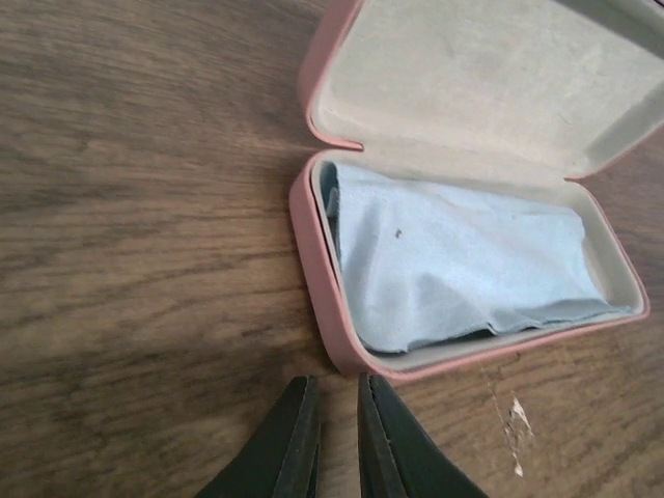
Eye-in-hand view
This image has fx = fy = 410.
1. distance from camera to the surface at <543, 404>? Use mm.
approx. 142mm
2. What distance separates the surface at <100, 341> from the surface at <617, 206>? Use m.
approx. 0.283m
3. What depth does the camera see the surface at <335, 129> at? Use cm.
approx. 12.2cm
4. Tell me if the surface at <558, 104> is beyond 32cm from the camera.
no
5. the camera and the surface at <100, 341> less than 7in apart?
yes
